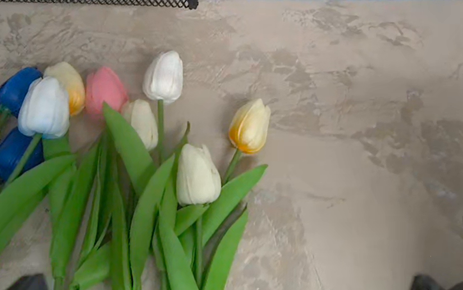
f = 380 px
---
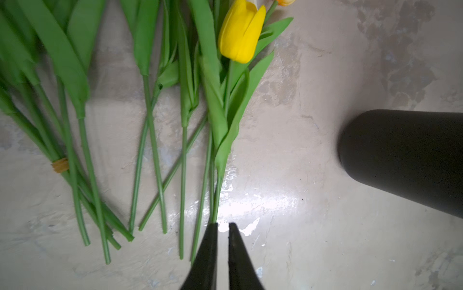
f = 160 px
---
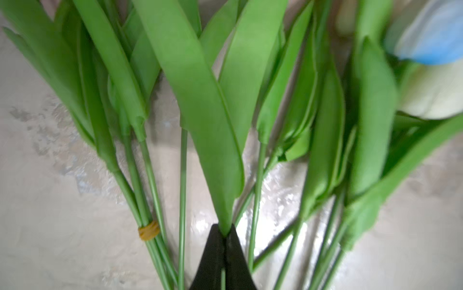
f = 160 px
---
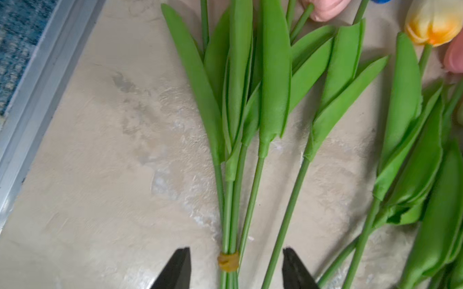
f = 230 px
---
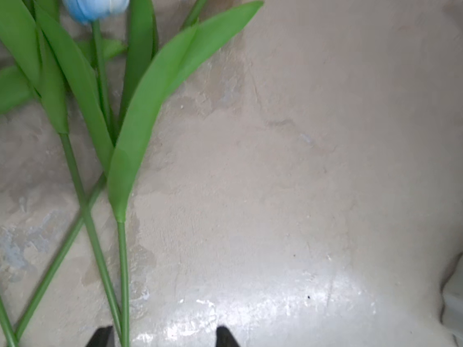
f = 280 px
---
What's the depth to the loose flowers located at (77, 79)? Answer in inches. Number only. 5.1
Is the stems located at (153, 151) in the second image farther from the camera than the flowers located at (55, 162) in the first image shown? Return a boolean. false
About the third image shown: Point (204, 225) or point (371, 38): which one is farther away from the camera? point (204, 225)
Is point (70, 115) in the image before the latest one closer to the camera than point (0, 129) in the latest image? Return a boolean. false
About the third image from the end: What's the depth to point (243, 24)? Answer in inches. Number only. 3.9
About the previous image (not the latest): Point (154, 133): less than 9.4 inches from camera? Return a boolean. true
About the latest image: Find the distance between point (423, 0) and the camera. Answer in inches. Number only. 8.5
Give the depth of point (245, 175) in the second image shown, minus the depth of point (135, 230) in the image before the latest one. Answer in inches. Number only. 1.5
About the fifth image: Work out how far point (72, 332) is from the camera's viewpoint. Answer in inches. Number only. 6.2
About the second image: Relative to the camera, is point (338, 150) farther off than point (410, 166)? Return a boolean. true
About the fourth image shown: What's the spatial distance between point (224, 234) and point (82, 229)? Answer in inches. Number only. 4.2
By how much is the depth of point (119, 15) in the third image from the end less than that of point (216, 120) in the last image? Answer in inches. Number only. 2.1
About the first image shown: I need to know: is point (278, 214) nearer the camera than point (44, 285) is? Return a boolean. false
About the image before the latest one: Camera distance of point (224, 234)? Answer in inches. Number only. 6.4
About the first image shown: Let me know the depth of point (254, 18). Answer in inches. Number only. 16.8
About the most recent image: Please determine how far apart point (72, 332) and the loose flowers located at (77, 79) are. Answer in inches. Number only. 5.8
